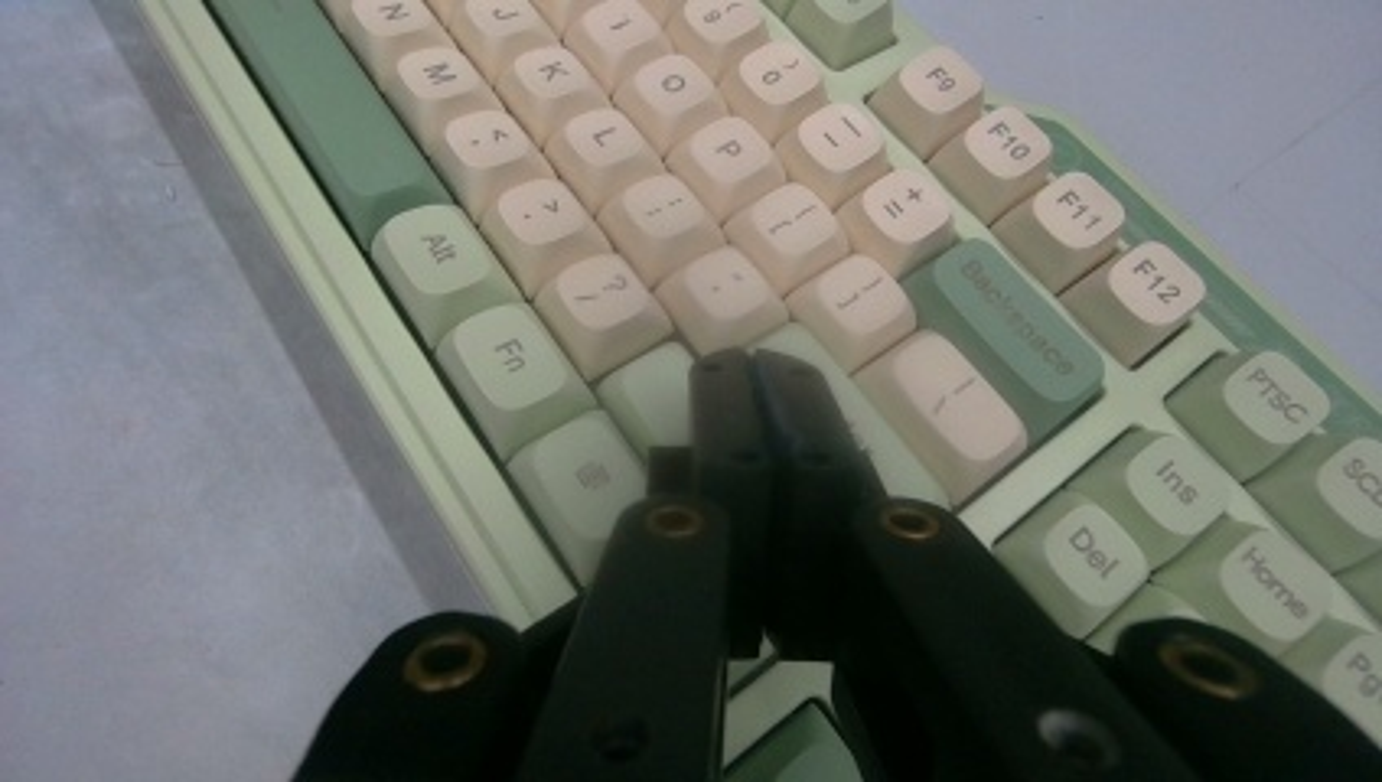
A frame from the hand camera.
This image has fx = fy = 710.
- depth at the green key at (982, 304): 12.3 cm
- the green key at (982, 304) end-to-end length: 3.4 cm
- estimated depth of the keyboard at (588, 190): 12.9 cm
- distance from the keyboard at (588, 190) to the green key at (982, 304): 7.3 cm
